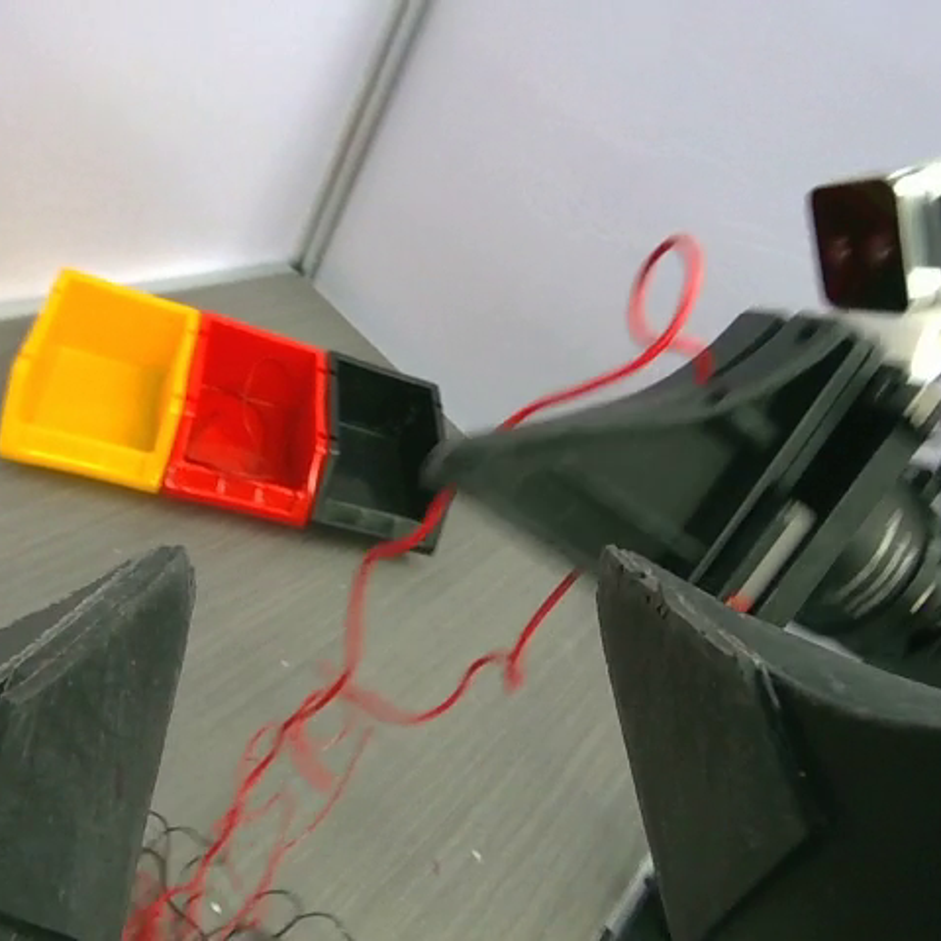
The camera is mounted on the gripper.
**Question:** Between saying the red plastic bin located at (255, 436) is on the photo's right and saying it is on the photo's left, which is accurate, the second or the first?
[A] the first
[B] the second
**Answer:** [B]

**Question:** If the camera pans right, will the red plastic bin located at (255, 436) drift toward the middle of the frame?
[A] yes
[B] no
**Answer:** [B]

